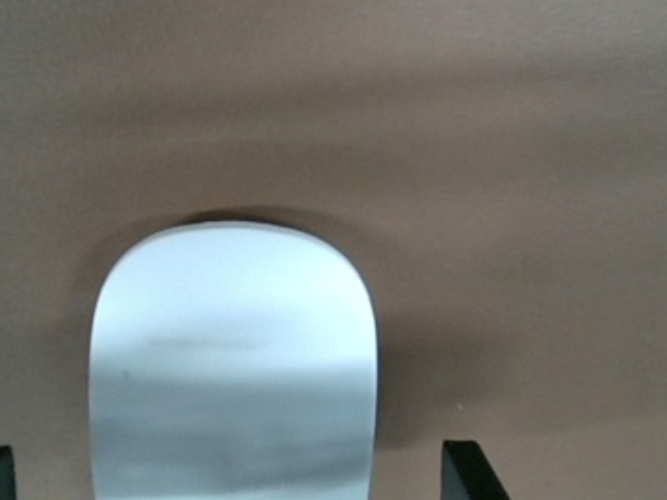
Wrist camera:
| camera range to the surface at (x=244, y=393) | 157 mm |
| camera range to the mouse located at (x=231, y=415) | 158 mm |
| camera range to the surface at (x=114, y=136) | 139 mm |
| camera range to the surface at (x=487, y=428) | 181 mm |
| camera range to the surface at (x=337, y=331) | 154 mm |
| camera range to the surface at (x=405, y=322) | 165 mm |
